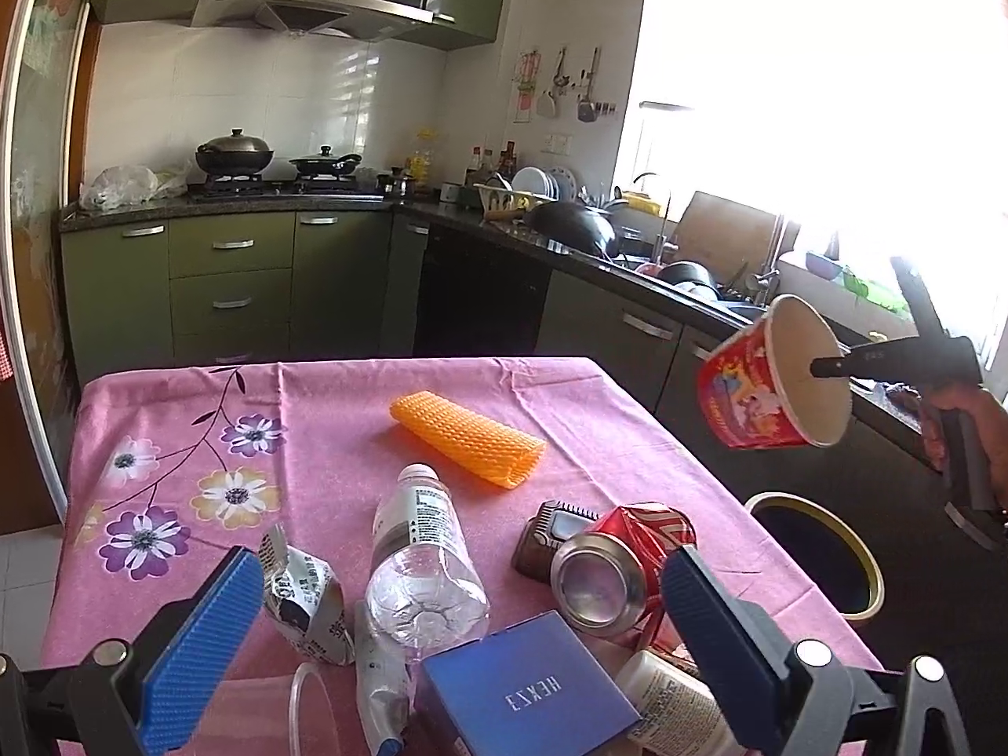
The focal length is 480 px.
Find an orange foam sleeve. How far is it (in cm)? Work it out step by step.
Location: (494, 451)
Edges: (390, 407), (532, 468)
Apparent size = sqrt((532 - 390)^2 + (468 - 407)^2) = 155 px
Actual size ≈ 14.5 cm
Depth = focal length * actual size / apparent size = 480 * 14.5 / 155 = 44.9 cm
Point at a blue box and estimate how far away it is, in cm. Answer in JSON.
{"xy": [515, 706], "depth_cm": 18.2}
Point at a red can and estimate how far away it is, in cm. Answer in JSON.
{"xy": [607, 571], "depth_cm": 25.0}
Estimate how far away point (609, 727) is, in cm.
17.5
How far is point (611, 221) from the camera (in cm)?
156.9
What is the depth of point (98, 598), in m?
0.23
